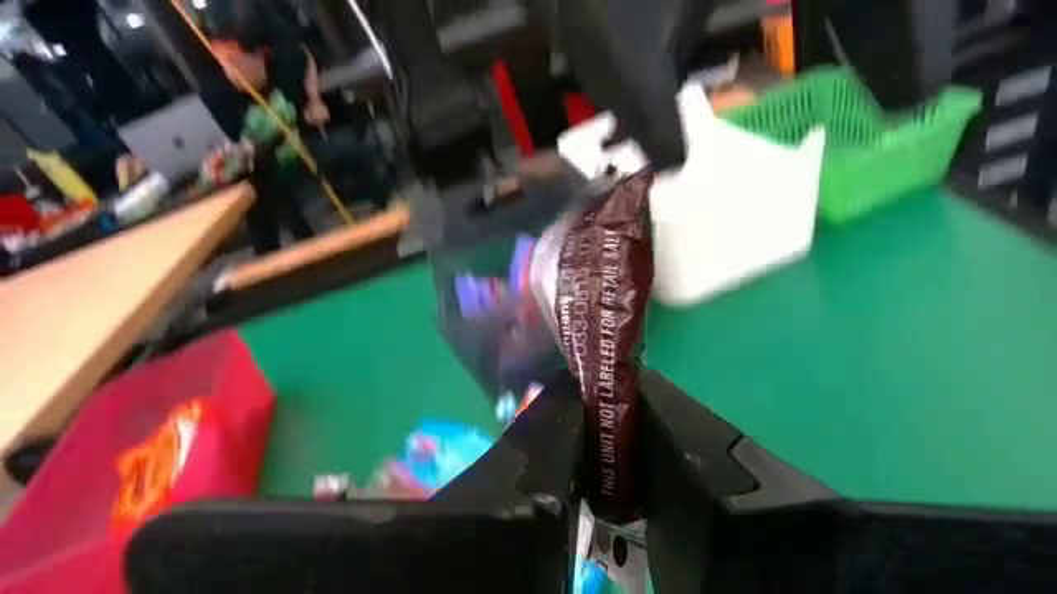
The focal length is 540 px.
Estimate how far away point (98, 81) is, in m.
2.617
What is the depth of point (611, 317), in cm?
9.2
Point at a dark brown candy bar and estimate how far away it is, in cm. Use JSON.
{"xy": [603, 330], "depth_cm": 9.2}
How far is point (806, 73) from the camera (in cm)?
48.6
